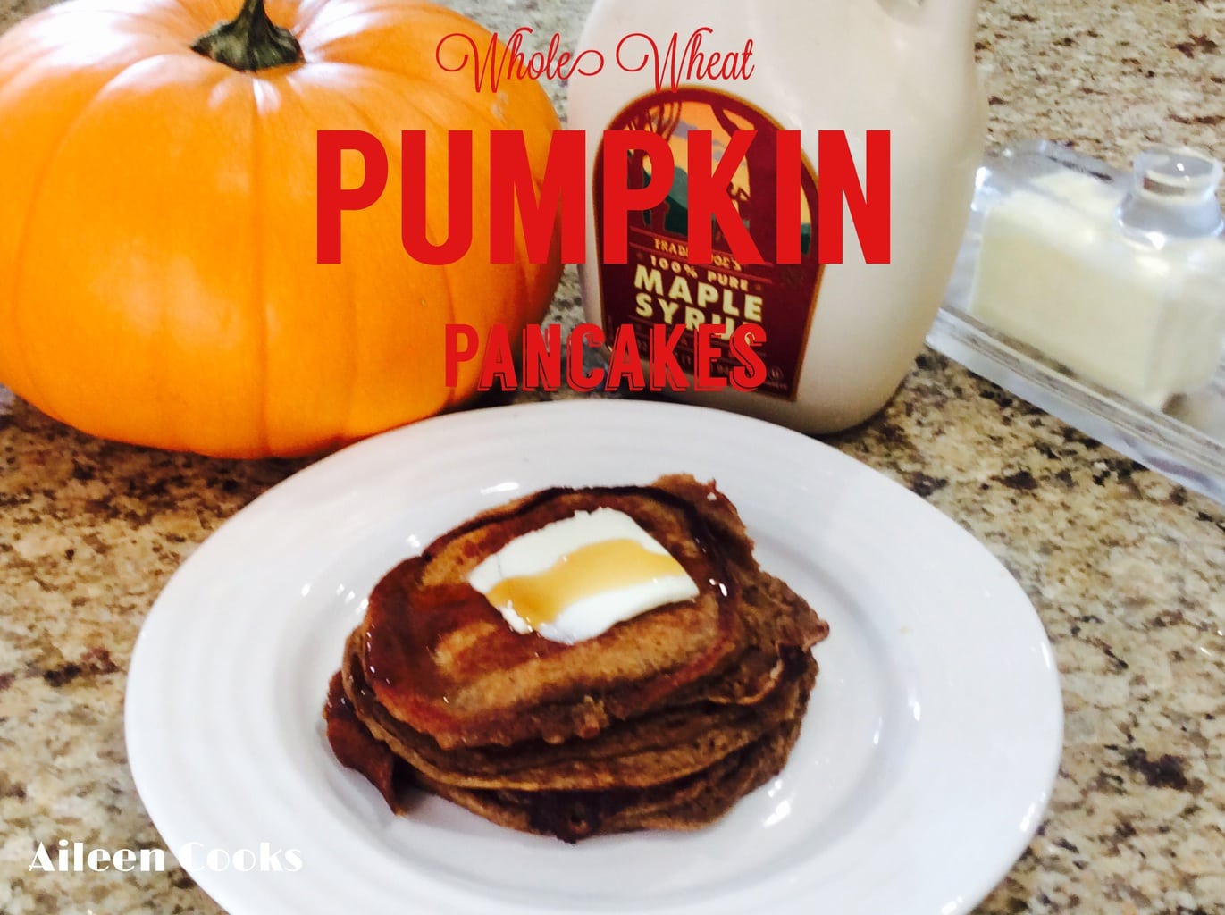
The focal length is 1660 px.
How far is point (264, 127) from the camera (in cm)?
45.5
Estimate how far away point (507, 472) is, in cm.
49.1
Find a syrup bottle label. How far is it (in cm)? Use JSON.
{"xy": [723, 276], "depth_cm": 49.2}
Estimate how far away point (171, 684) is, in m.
0.409
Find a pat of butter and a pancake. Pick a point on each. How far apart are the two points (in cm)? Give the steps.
Pat of butter: pixel (581, 577), depth: about 41.9 cm
Pancake: pixel (578, 696), depth: about 39.1 cm
Gap across the image: about 2.6 cm
Depth gap = 41.9 - 39.1 = 2.8 cm
Total distance = sqrt(gap across the image^2 + depth gap^2) = sqrt(2.6^2 + 2.8^2) = 3.8 cm
